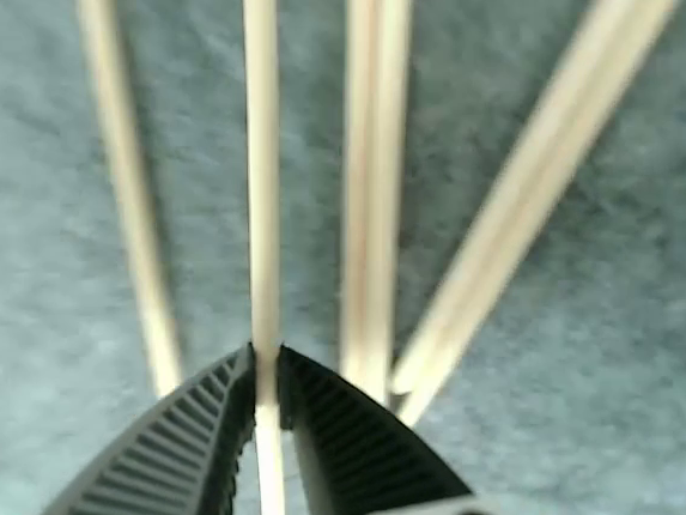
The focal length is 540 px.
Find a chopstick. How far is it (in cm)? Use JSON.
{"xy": [621, 28], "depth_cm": 10.1}
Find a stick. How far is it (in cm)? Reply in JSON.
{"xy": [97, 17], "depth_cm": 12.5}
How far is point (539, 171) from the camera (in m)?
0.114
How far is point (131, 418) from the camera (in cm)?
16.5
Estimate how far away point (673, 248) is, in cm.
11.3
